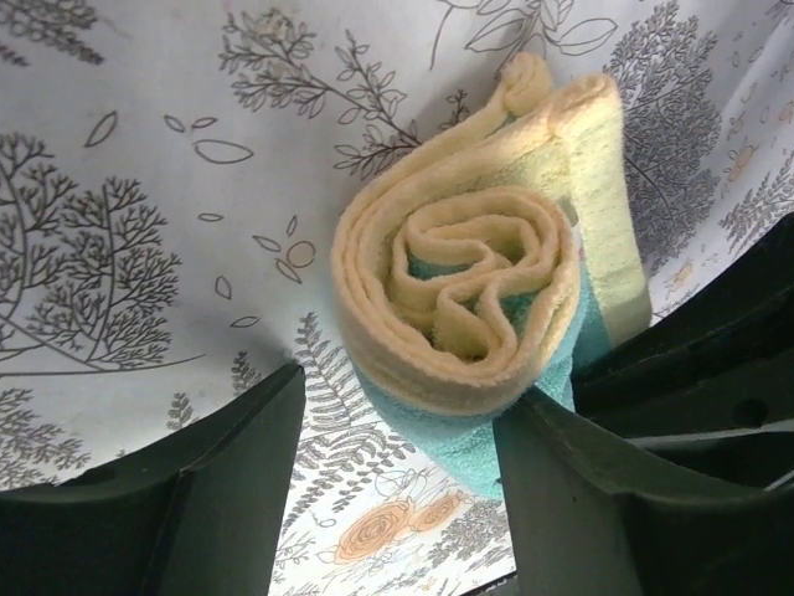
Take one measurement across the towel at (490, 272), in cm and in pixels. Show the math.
True size ≈ 9.1 cm
Opposite edges: (375, 409), (621, 119)
Size in the image = √((621 − 375)² + (409 − 119)²) = 380 px
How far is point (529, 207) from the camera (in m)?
0.124
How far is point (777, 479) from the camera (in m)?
0.157
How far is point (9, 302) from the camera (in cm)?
9.7
